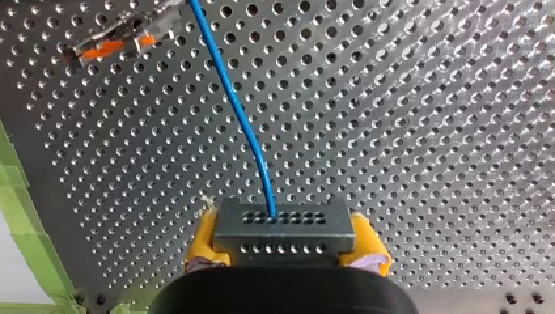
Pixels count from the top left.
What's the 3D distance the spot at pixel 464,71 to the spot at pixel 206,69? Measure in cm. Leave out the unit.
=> 21.0
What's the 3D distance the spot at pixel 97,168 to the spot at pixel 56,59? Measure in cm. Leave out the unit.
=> 10.8
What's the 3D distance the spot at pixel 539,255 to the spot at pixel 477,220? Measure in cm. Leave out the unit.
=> 9.1
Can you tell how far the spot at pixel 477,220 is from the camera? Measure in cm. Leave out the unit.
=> 40.1
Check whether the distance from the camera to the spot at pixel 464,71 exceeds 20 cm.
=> Yep
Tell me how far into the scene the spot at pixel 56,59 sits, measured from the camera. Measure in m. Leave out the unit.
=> 0.335
